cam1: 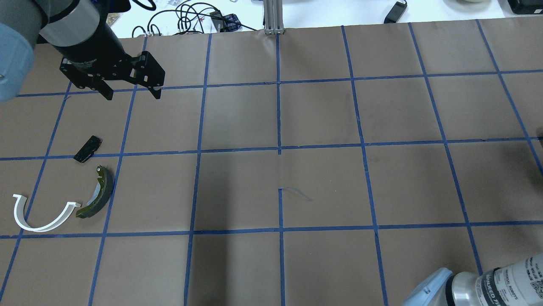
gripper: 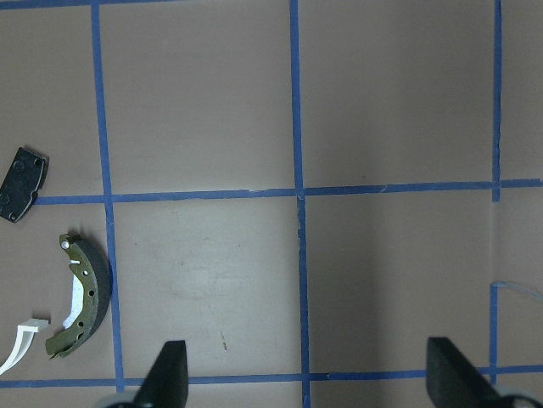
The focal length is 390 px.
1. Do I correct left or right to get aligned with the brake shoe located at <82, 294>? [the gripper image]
left
